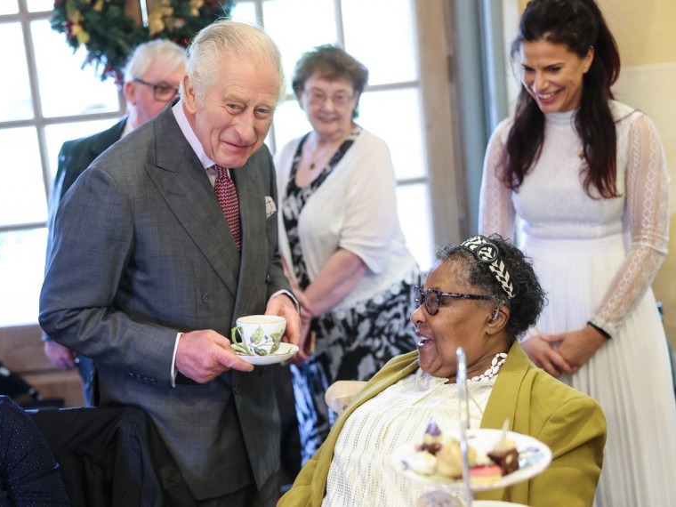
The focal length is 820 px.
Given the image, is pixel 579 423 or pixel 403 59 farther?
pixel 403 59

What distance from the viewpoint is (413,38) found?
3.63 m

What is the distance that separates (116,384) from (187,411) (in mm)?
192

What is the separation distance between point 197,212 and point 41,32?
2.09m

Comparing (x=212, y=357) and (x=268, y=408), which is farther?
(x=268, y=408)

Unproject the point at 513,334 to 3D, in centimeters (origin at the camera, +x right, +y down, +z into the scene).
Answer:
(42, 19, 196)

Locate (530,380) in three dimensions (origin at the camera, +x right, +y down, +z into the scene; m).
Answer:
(0.42, 0.28, 1.78)

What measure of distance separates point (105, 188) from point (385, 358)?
1410mm

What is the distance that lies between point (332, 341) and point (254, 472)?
0.94 m

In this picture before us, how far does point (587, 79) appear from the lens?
7.84 ft

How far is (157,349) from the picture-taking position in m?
1.87

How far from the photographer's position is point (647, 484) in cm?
230

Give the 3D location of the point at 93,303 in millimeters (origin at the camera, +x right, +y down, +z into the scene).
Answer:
(-558, 115, 1877)

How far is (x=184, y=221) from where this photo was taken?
1945 millimetres

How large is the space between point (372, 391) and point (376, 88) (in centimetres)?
199

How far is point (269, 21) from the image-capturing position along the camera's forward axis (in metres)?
3.61

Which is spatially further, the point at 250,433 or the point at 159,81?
the point at 159,81

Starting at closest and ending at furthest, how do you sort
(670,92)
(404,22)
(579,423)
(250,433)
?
(579,423) → (250,433) → (670,92) → (404,22)

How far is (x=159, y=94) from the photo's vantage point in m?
2.96

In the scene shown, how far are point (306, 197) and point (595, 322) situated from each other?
1123 mm

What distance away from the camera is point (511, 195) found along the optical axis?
8.45 ft

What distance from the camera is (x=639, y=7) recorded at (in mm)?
2894

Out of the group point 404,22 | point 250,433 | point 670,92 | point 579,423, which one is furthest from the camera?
point 404,22
